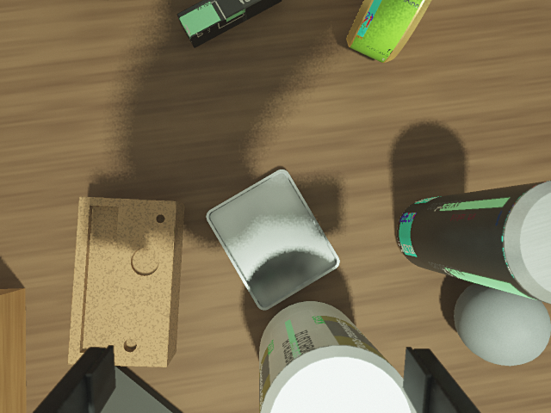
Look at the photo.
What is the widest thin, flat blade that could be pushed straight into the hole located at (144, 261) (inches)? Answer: 0.7
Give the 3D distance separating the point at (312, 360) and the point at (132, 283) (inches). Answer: 5.4
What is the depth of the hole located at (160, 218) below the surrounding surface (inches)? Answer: 0.3
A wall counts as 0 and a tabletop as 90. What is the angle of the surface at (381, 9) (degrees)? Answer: 37
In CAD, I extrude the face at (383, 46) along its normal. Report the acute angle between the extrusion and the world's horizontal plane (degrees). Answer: 10
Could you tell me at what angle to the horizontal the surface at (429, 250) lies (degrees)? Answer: 90
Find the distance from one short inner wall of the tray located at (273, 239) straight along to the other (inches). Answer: 3.1
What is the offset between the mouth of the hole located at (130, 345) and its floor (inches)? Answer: 0.2
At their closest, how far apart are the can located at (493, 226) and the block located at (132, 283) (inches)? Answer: 6.2
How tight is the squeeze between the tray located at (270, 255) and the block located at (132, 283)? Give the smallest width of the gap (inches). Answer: 0.7
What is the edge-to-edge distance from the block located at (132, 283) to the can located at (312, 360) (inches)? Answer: 2.4
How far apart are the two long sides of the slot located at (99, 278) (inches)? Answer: 0.7
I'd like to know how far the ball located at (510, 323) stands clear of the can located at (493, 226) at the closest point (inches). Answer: 0.5
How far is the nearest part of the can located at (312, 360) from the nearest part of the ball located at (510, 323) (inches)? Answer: 2.5
